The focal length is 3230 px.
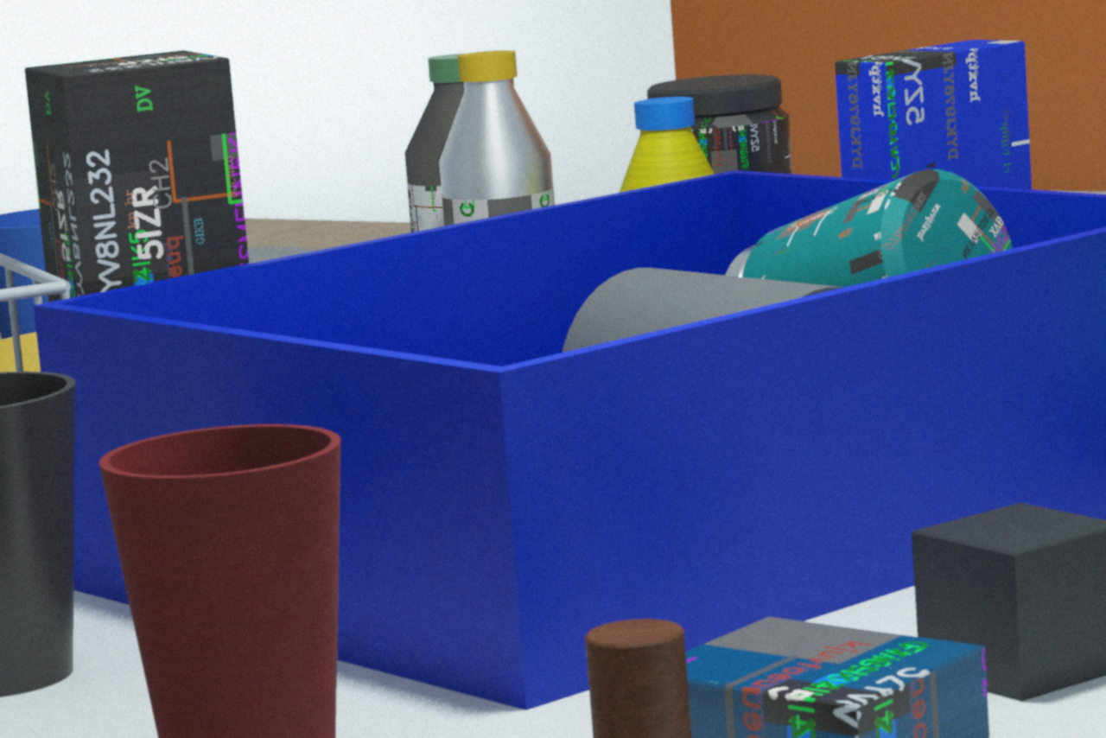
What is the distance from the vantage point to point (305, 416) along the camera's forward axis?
1192 mm

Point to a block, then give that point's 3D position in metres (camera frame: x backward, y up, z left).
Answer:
[1017, 594], at (-1.080, -0.076, -0.155)

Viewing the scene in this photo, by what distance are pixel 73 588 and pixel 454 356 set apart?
0.30 meters

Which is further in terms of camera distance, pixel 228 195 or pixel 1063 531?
pixel 228 195

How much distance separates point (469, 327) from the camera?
1.47 metres

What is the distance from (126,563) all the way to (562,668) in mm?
177

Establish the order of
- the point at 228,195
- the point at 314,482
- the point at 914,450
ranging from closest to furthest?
the point at 314,482 → the point at 914,450 → the point at 228,195

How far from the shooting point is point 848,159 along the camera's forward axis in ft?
5.13

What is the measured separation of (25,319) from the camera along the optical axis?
1.74 m

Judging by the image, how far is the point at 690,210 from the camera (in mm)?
1552

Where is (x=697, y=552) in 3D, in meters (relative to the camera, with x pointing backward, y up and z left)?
(-1.169, -0.067, -0.052)

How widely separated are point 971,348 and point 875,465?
67 millimetres

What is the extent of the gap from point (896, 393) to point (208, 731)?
1.084 ft

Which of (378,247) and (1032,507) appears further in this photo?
(378,247)

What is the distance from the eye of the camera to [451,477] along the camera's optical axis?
44.52 inches

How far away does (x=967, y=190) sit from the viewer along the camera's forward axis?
134.4 cm

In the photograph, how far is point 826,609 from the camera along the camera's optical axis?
3.987 feet

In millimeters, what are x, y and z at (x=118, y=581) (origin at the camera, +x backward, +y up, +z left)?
(-1313, -86, 177)
